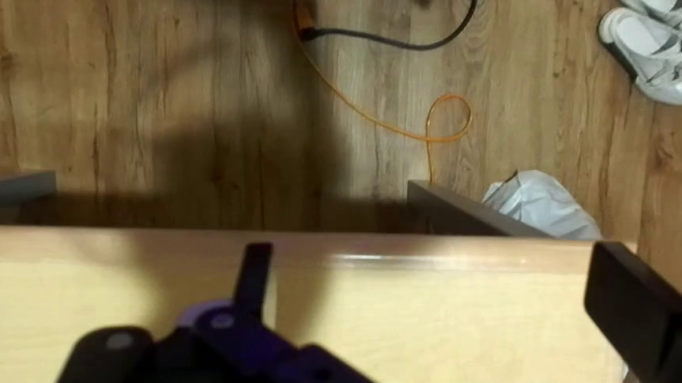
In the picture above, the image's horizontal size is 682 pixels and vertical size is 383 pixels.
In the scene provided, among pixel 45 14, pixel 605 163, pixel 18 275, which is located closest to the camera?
pixel 18 275

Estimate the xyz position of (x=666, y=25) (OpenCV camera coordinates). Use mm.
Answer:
(654, -333, 1196)

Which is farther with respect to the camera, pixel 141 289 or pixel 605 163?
pixel 605 163

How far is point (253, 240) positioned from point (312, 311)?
7.9 centimetres

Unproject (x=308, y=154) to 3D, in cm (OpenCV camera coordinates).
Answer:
(-7.1, -8.0, 125.8)

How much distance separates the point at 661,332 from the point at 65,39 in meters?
1.304

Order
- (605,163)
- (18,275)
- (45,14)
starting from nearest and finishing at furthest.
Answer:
(18,275) → (45,14) → (605,163)

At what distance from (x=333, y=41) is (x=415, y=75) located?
18.9 cm

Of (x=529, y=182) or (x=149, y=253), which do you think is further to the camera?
(x=529, y=182)

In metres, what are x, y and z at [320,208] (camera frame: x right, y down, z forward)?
(-0.046, 0.037, 1.270)

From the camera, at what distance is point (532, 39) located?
1.257 meters

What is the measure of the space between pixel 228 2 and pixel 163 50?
0.556 ft

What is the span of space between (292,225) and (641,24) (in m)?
0.830

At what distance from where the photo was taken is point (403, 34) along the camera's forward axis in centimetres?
124.1

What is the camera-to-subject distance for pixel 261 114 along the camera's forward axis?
124.4cm

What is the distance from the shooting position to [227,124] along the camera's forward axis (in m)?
1.242

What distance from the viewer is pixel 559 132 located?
1.280 meters

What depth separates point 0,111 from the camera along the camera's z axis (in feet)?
4.001

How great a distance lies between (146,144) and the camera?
1240 mm

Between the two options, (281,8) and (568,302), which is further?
(281,8)

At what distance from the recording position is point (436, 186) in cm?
119.4

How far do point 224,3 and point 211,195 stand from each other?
0.404 m

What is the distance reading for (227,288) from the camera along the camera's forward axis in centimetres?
48.6
